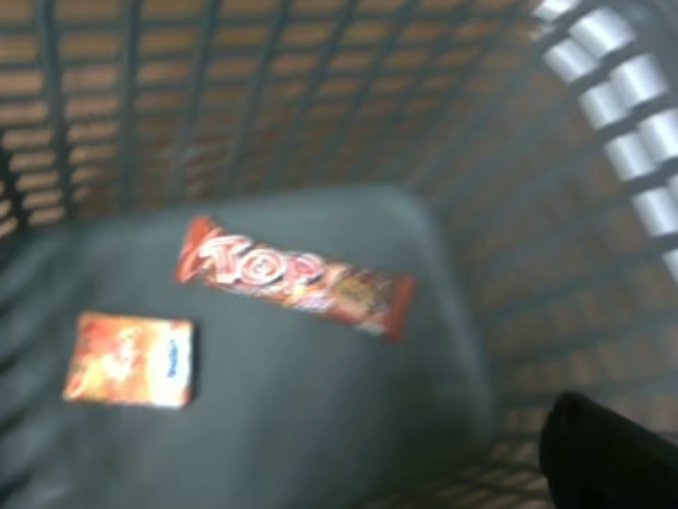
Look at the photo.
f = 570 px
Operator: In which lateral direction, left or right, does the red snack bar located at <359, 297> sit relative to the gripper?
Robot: right
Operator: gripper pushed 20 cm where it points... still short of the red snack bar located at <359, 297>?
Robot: yes
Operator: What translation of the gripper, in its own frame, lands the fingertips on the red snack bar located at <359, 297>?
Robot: 7.2 cm to the right, then 16.9 cm down, then 29.1 cm forward
